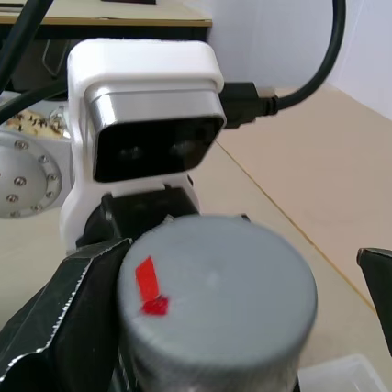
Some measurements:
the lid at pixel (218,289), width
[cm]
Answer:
4.5cm
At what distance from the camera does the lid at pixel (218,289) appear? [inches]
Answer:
3.2in
